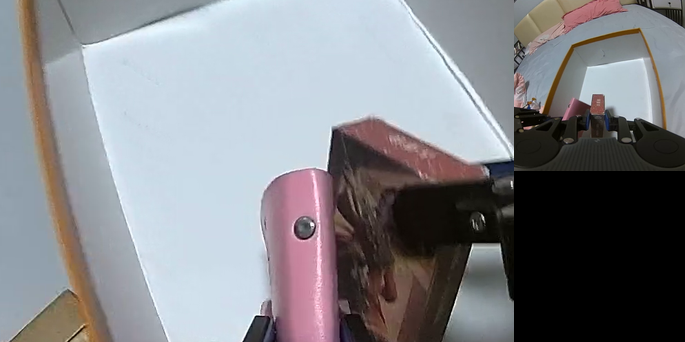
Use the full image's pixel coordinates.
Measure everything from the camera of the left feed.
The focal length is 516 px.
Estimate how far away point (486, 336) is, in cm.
22.7
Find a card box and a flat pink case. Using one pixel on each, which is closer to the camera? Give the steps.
Card box: pixel (399, 256), depth ≈ 15.7 cm
Flat pink case: pixel (302, 270), depth ≈ 13.5 cm
Compare the depths: 13.5 < 15.7
Answer: flat pink case
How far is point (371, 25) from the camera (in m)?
0.308
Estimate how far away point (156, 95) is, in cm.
27.7
